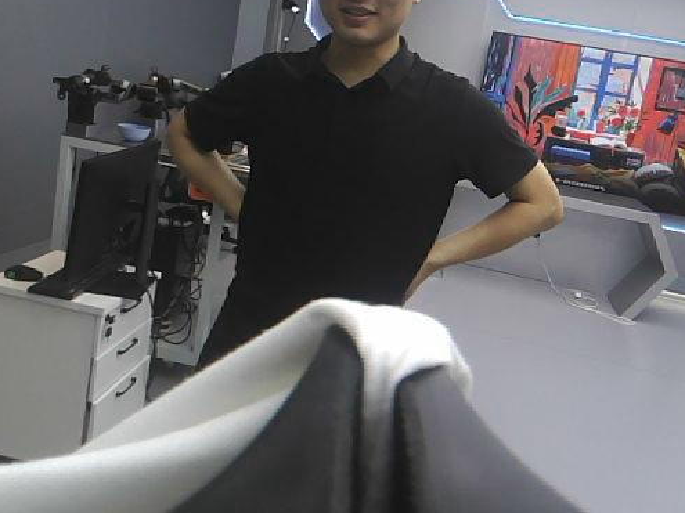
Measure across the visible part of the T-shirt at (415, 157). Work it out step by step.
Actual size ≈ 51.6 cm
Edge pixels: (244, 197), (515, 134)
Size in the image = √((515 − 244)² + (197 − 134)²) = 278 px
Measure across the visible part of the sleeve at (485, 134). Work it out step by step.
Actual size ≈ 11.4 cm
Edge pixels: (455, 159), (505, 119)
Size in the image = √((505 − 455)² + (159 − 119)²) = 64 px
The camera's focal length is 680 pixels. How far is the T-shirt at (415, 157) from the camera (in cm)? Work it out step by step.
Distance = focal length × actual size / size in the image = 680 × 51.6 / 278 = 126.2 cm
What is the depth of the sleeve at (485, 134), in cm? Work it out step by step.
Distance = focal length × actual size / size in the image = 680 × 11.4 / 64 = 121.1 cm
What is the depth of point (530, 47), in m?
3.494
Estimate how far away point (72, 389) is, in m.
2.160
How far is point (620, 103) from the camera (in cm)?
352.5
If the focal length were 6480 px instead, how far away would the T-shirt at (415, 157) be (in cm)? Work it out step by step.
Distance = focal length × actual size / size in the image = 6480 × 51.6 / 278 = 1202.8 cm
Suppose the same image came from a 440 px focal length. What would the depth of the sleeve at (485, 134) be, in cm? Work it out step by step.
Distance = focal length × actual size / size in the image = 440 × 11.4 / 64 = 78.4 cm
